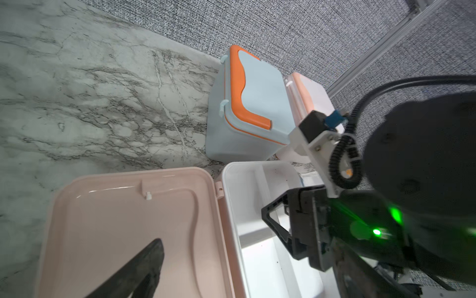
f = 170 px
Q1. State the gripper-frame displacement from the fingertips to the lid @ <258, 113>. In mm, please. Count right and up and forward as positive.
A1. 28, 11, 231

